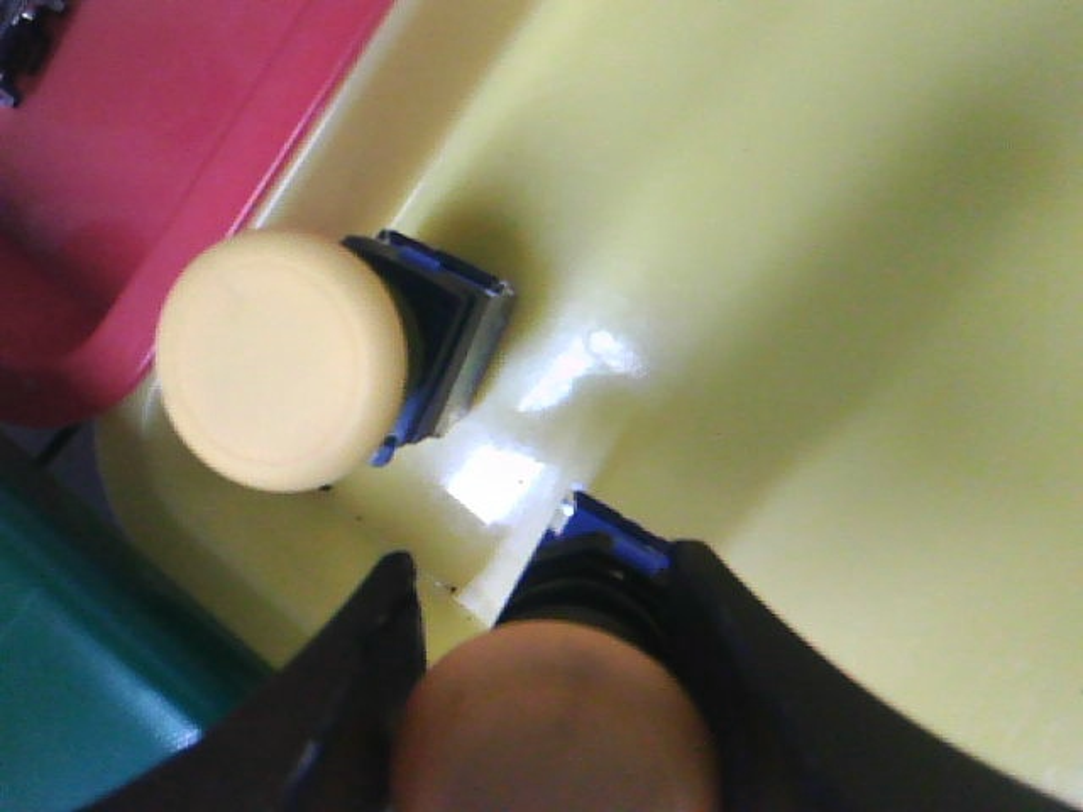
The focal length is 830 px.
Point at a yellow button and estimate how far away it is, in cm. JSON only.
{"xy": [280, 330], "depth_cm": 12.1}
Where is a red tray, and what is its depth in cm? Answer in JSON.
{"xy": [163, 110], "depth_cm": 20.2}
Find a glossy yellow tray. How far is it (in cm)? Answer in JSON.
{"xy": [784, 227], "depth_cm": 18.0}
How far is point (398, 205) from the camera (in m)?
0.19
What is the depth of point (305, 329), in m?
0.12
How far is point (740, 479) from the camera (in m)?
0.19
